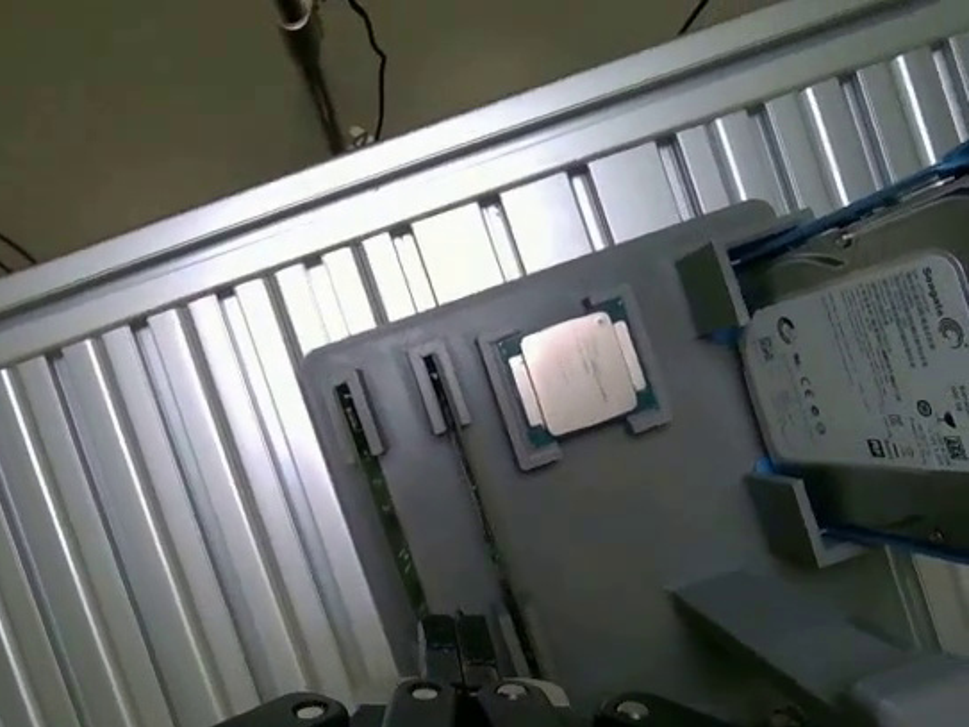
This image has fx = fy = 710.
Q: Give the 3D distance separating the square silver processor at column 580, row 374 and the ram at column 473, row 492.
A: The distance is about 2.5 in.
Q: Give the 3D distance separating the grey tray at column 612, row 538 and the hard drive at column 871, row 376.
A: The distance is about 4.5 in.
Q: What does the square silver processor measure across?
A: I'd estimate 1.5 in.
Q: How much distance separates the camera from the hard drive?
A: Depth: 8.2 in.
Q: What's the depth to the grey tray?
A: Depth: 11.4 in.
